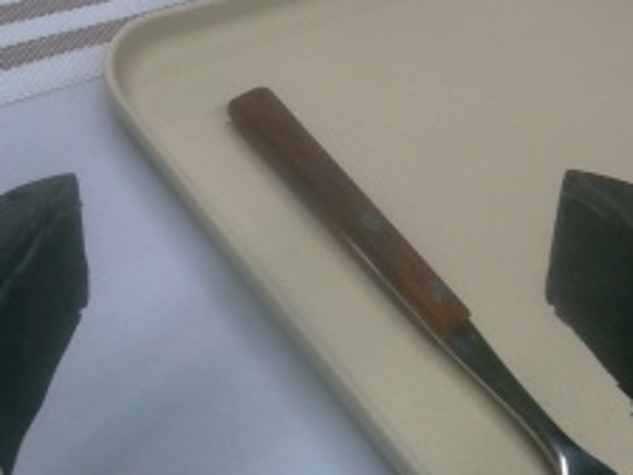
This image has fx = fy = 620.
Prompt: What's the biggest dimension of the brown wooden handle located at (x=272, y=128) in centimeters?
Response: 10.0 cm

